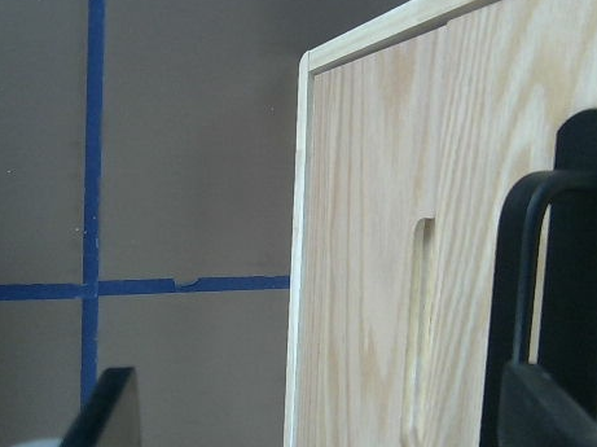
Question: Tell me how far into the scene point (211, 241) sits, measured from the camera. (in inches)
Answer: It's roughly 16.4 inches from the lens.

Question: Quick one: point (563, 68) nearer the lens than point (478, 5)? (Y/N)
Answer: Y.

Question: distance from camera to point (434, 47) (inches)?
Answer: Maybe 11.6 inches.

